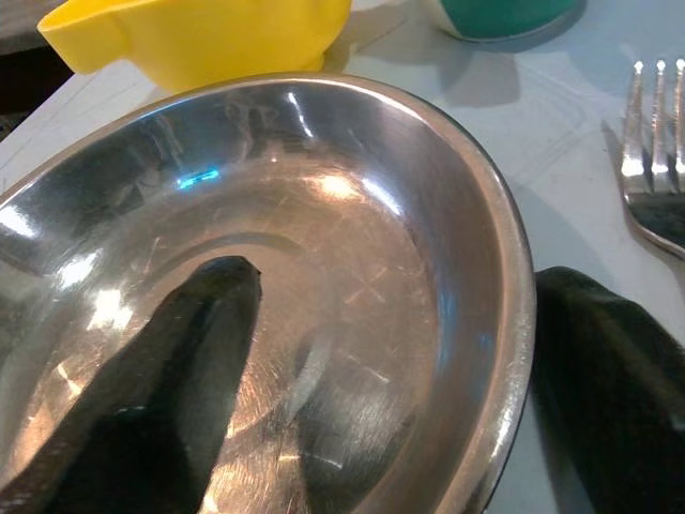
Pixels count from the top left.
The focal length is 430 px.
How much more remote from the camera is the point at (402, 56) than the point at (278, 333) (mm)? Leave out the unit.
73

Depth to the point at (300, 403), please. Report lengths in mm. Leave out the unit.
109

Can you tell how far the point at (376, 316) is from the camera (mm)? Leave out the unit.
118

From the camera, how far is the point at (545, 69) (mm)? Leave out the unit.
163

